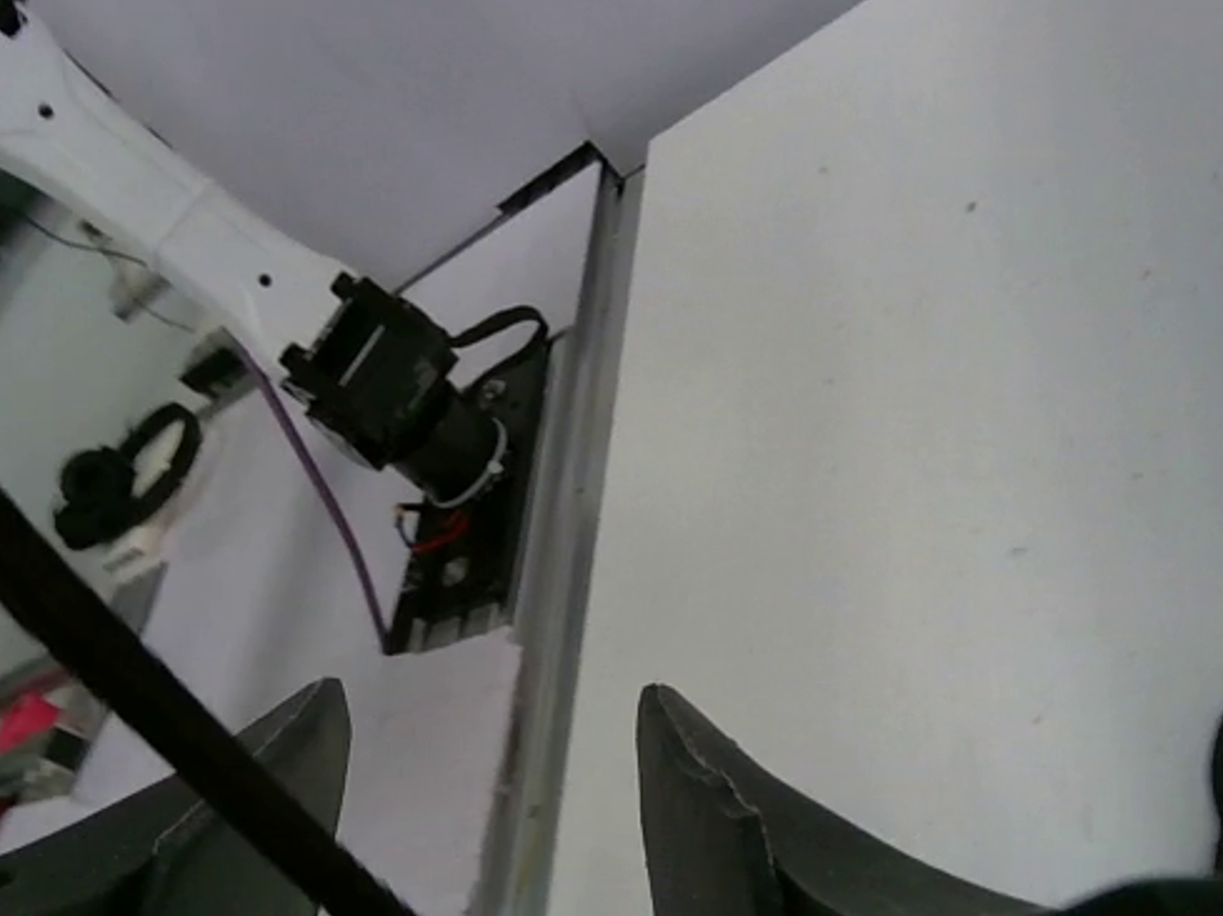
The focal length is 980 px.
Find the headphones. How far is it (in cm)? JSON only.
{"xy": [101, 509], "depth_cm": 97.9}
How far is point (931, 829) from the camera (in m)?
0.318
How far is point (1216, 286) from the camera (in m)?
0.349
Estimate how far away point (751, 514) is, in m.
0.449
